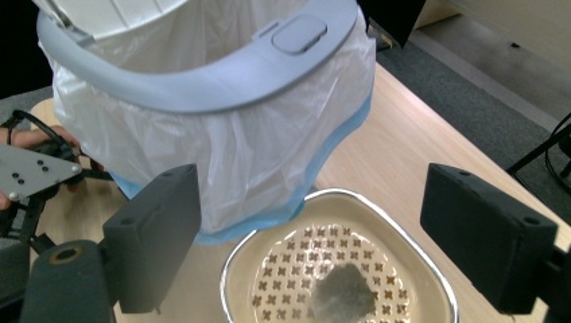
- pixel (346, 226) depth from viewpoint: 257 millimeters
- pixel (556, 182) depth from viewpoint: 1165 millimeters
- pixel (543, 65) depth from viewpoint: 1605 millimeters
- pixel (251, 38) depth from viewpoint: 313 millimeters
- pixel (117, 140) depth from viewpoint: 196 millimeters
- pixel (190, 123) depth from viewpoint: 152 millimeters
